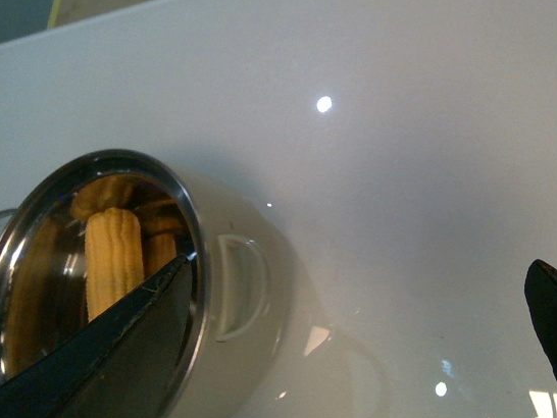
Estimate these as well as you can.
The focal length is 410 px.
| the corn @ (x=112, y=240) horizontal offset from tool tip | 19 cm left. |
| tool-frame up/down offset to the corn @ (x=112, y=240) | 15 cm down. |
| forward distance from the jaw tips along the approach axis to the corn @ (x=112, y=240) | 20 cm. |
